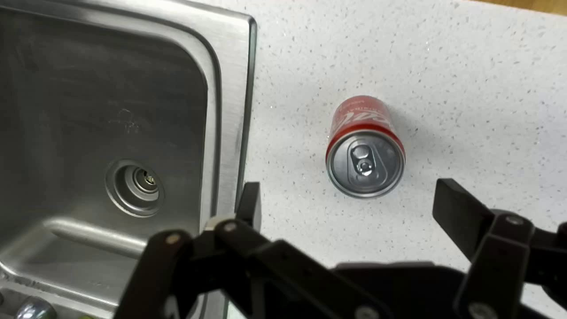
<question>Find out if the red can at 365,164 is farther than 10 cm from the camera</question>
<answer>yes</answer>
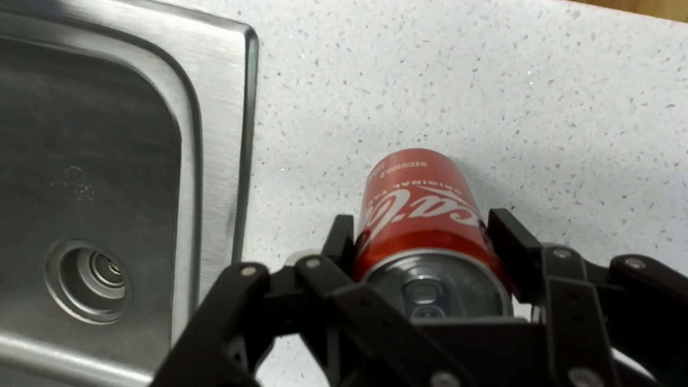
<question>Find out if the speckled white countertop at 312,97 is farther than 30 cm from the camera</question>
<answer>no</answer>
